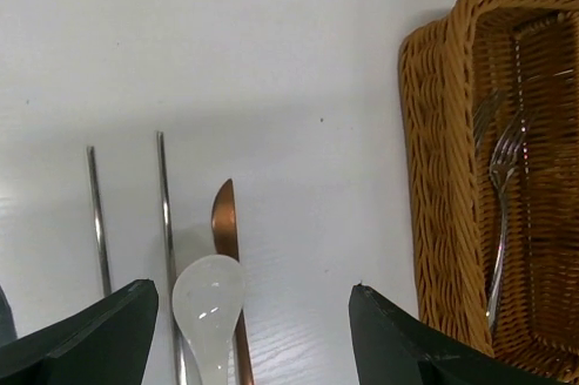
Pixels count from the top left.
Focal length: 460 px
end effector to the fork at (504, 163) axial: 7.8 in
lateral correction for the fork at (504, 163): right
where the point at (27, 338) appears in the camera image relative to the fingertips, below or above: below
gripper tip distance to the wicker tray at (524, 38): 13.1 in
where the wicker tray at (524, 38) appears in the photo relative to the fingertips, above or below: above
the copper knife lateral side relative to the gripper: left
